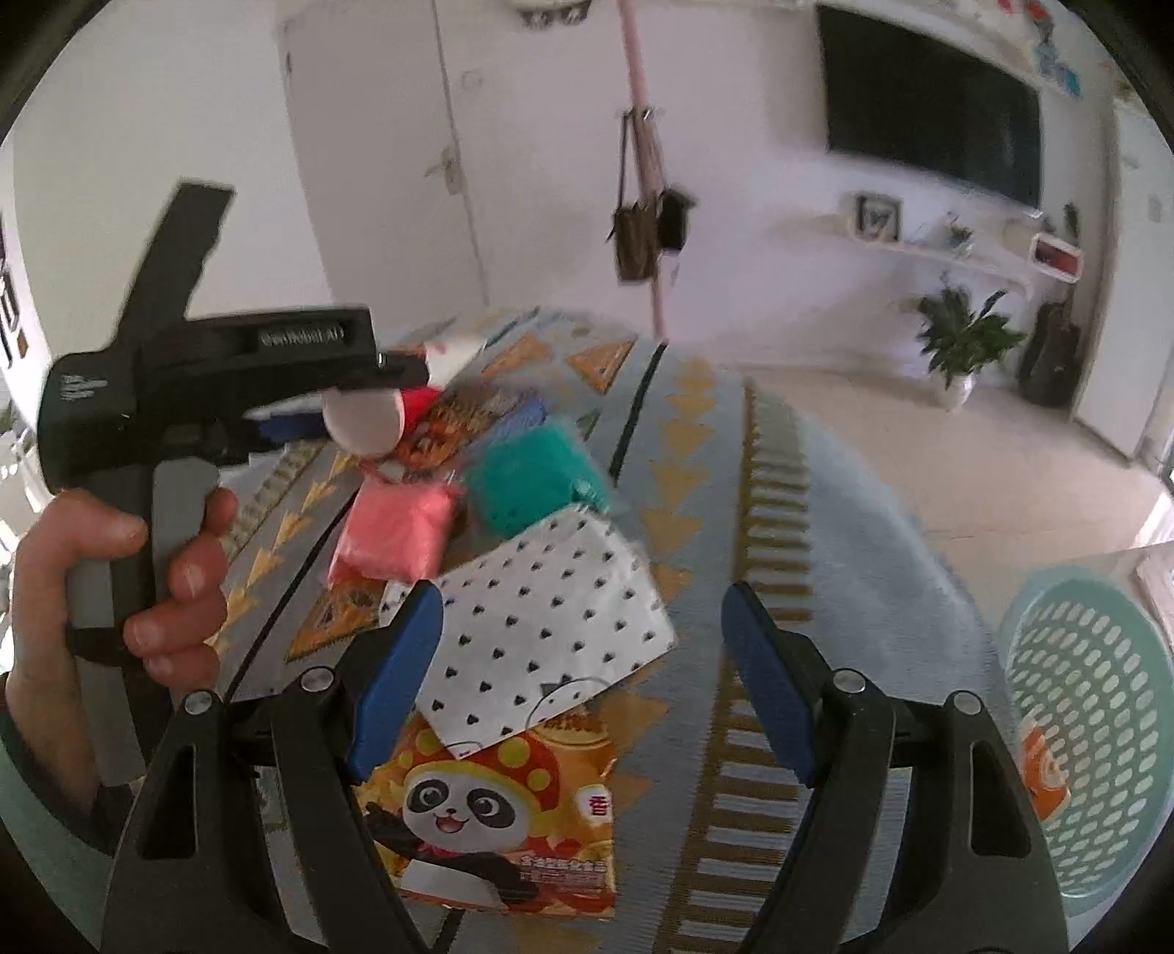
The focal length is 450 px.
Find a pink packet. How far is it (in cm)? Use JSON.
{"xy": [397, 536], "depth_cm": 16.2}
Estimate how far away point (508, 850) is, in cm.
8.2
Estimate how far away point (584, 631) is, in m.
0.131
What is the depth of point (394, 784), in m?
0.098
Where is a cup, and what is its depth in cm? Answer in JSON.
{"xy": [367, 419], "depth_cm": 19.2}
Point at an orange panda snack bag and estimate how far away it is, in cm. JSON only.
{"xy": [507, 815], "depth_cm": 9.2}
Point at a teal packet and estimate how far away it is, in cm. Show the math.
Pixel: (536, 478)
Endpoints: (469, 494), (594, 462)
Apparent size = √((594 - 469)² + (494 - 462)²) = 129 px
True size ≈ 5.2 cm
Distance = focal length × true size / apparent size = 450 × 5.2 / 129 = 18.1 cm
